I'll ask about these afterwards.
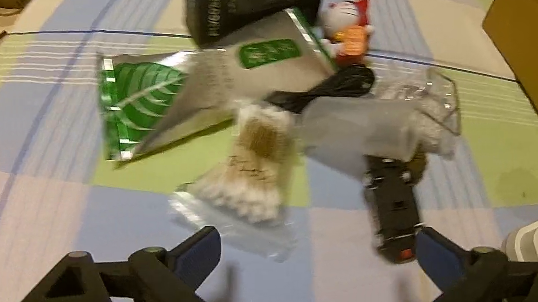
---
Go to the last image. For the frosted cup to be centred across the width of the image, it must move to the left.
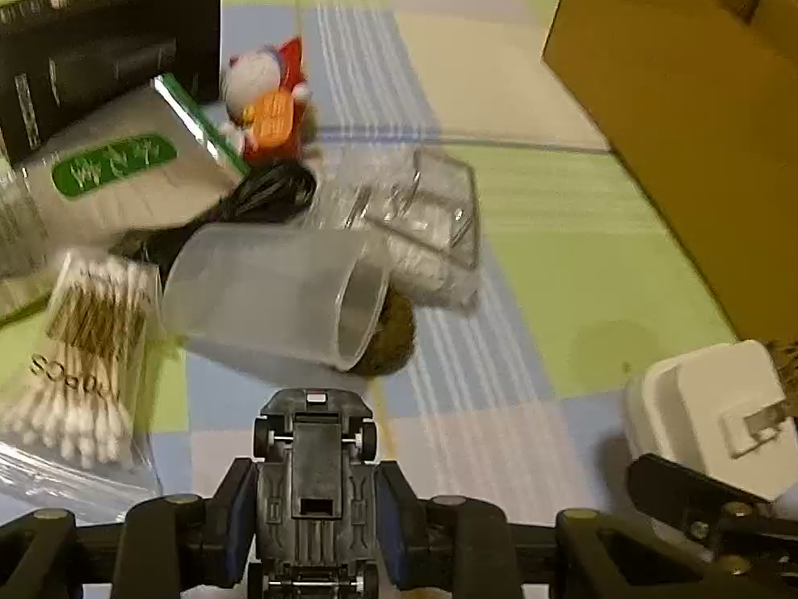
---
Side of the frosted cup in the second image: left.
